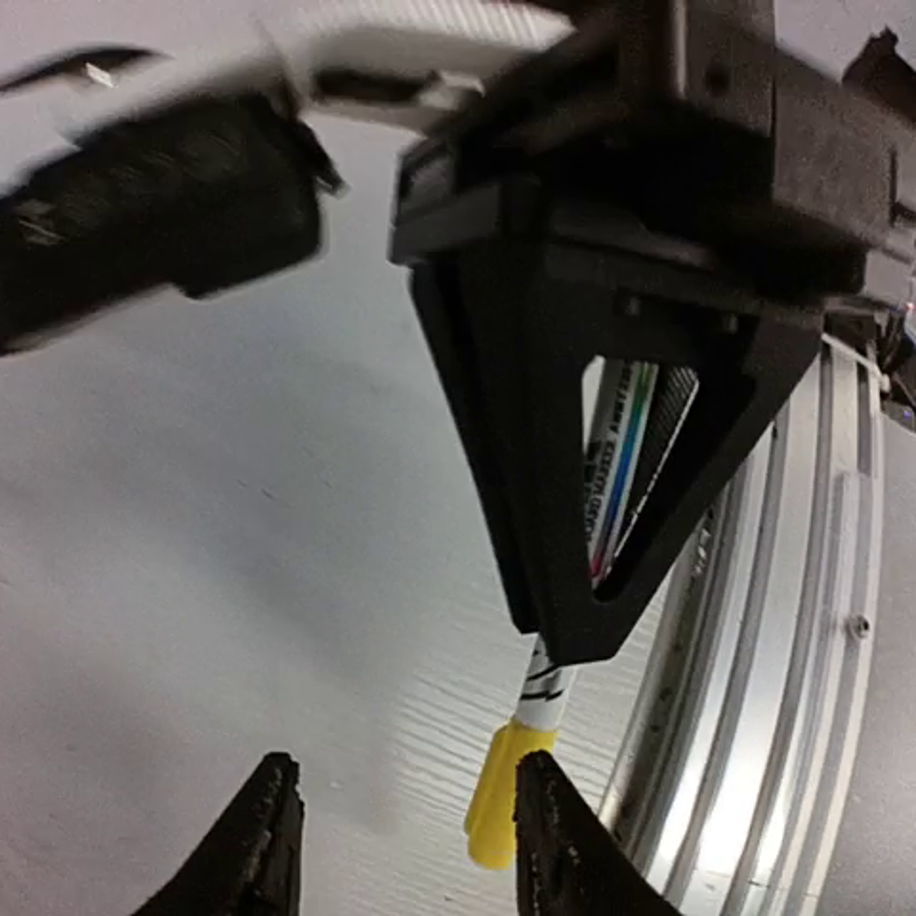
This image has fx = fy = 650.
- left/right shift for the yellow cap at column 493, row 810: Right by 18 mm.
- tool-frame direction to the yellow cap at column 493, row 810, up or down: Down.
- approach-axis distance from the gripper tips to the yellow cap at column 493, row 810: 22 mm.
